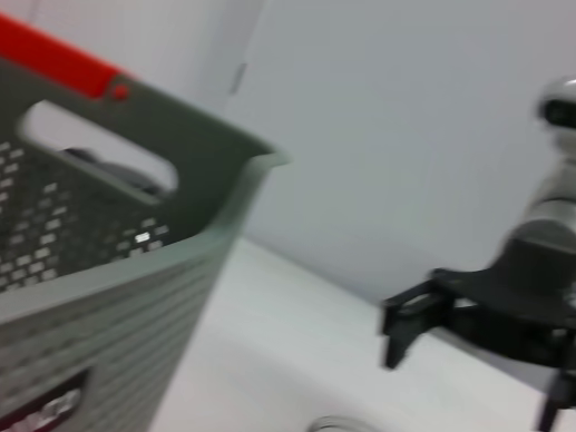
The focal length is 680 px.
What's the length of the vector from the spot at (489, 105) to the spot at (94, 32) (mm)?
~451 mm
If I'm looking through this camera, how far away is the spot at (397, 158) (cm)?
Its depth is about 82.0 cm.
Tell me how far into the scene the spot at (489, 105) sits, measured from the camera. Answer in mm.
I'd say 788 mm.
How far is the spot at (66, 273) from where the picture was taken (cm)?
About 43.0 cm.
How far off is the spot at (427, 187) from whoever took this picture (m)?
That's 0.817 m.
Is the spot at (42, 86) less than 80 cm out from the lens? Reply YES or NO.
YES
